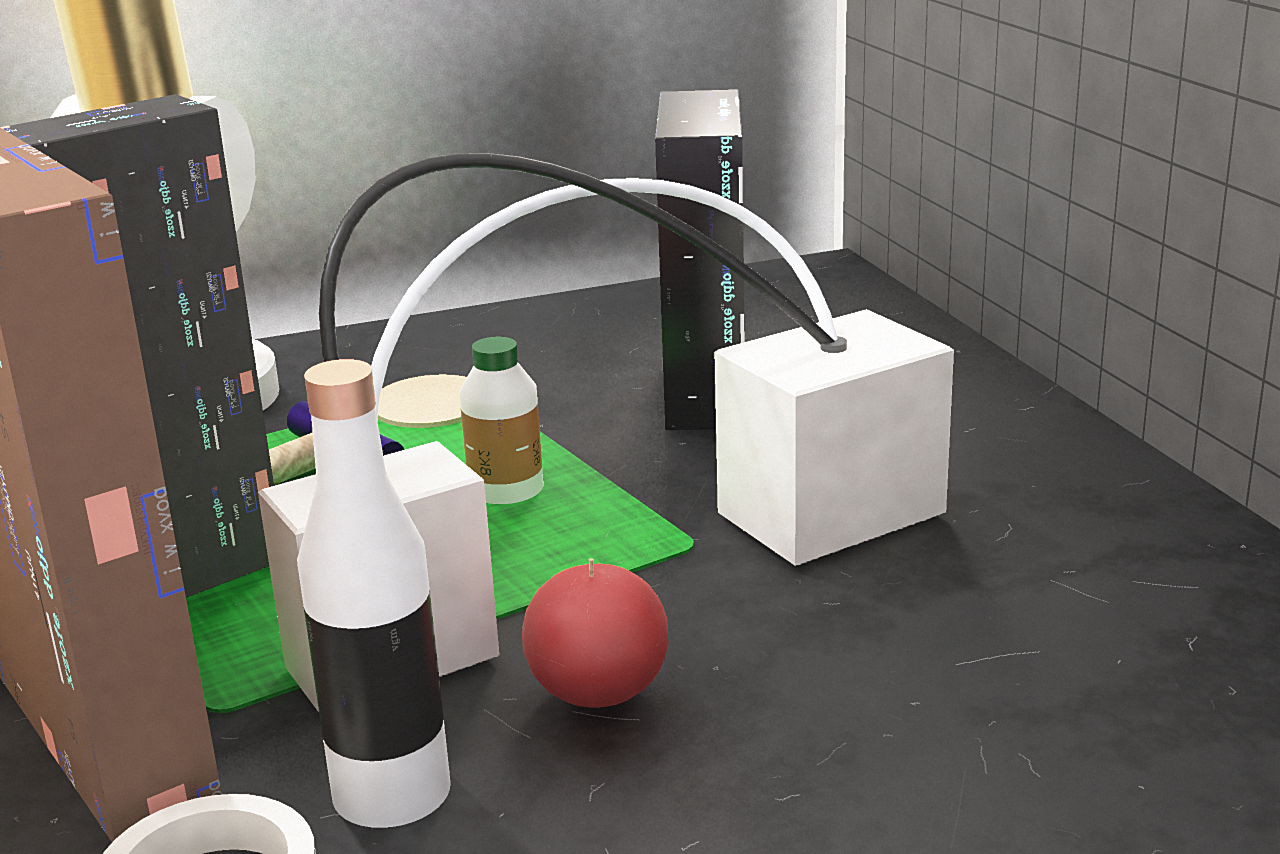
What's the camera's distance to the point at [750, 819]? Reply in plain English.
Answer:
About 78.0 cm from the camera.
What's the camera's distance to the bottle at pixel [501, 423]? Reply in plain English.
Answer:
About 106.3 cm from the camera.
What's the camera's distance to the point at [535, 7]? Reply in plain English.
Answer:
About 144.1 cm from the camera.
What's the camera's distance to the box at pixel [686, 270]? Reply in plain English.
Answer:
About 113.9 cm from the camera.
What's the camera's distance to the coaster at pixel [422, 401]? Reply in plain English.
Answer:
About 124.3 cm from the camera.
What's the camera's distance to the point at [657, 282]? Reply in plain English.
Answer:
About 149.2 cm from the camera.
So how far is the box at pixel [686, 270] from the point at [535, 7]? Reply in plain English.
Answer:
Estimated: 42.3 cm.
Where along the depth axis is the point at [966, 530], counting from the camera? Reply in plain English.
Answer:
About 103.5 cm from the camera.
